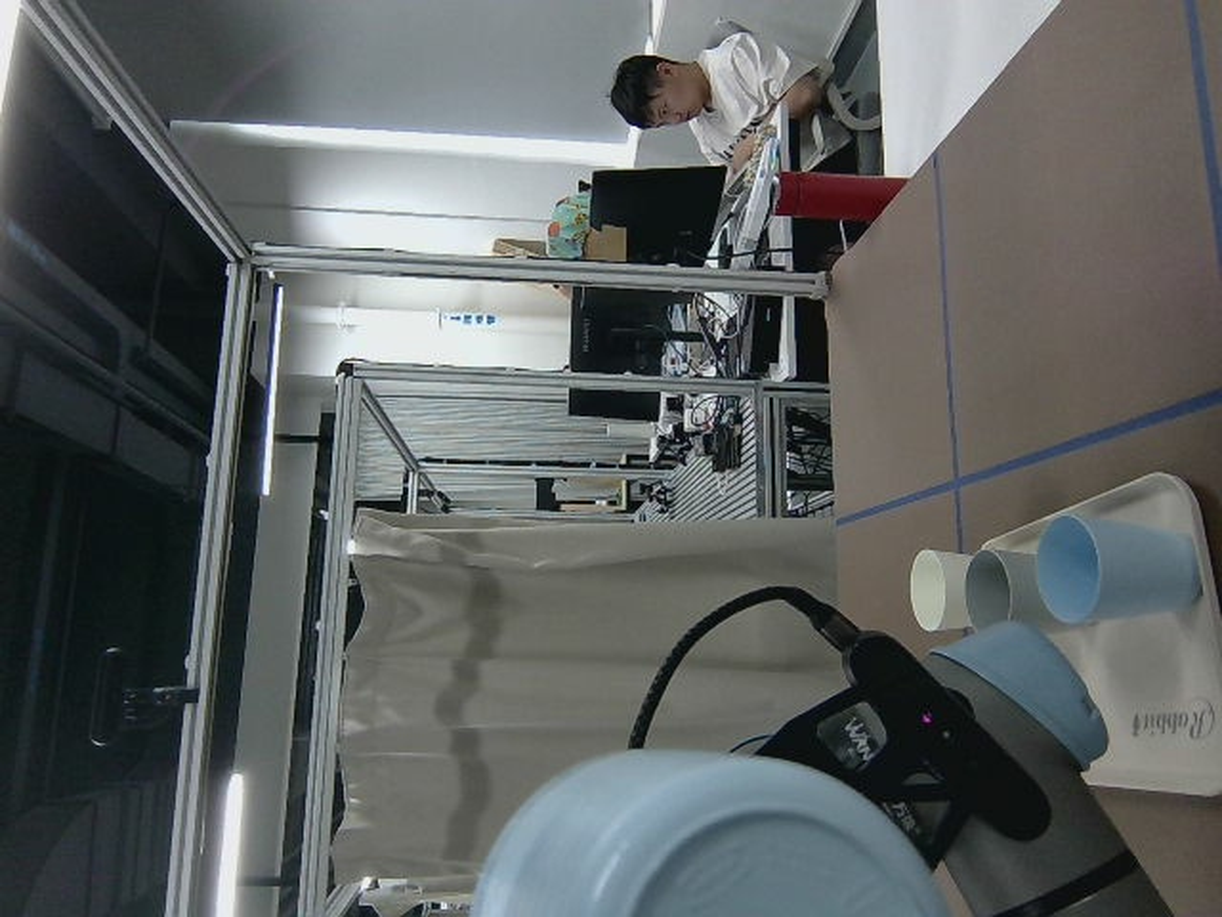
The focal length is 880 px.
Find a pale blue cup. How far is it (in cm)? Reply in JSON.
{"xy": [1100, 568], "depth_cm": 58.8}
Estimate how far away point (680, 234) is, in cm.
222.5
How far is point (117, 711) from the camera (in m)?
1.196
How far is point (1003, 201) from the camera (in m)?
0.887
